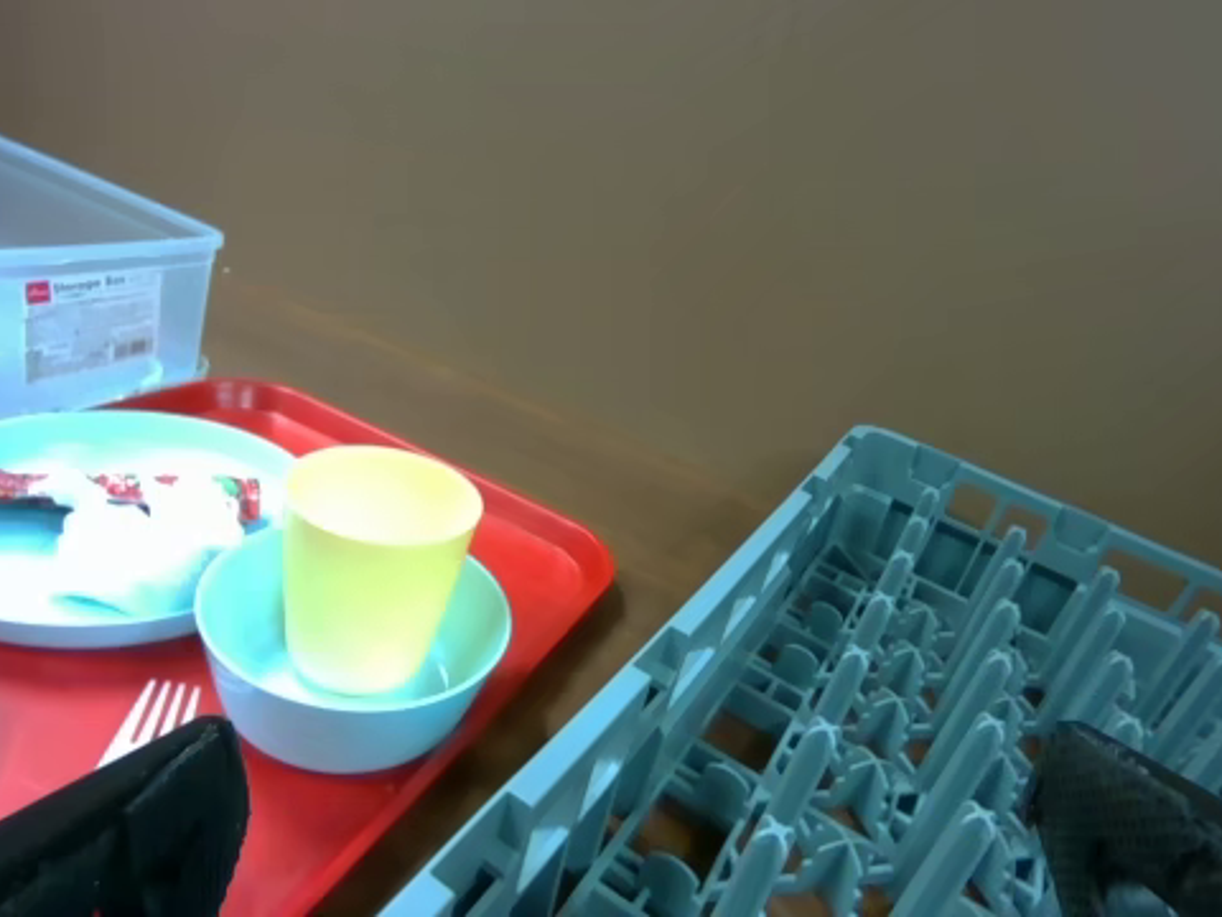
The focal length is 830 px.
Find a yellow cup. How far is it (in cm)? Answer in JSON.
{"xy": [385, 508], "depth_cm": 33.9}
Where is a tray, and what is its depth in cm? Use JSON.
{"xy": [57, 696], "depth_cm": 30.0}
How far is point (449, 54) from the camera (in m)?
0.630
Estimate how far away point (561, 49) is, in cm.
59.7
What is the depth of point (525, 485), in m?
0.561
